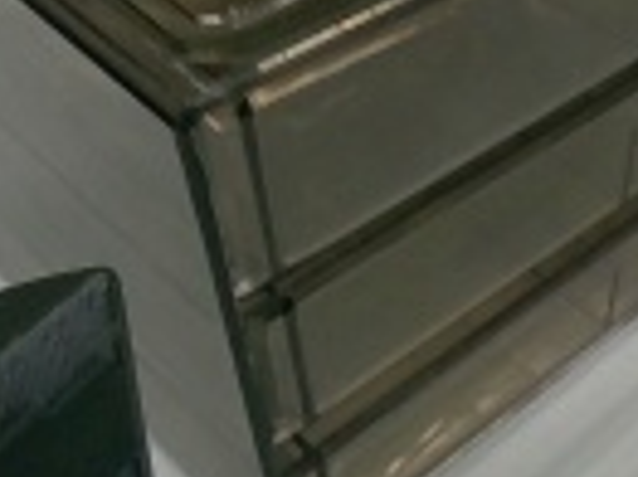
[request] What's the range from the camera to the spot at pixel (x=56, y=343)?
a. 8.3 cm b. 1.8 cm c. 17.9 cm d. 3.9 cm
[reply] a
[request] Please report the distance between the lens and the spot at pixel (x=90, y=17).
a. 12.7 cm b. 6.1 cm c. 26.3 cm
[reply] a
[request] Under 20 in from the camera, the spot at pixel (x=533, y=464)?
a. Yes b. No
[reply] a
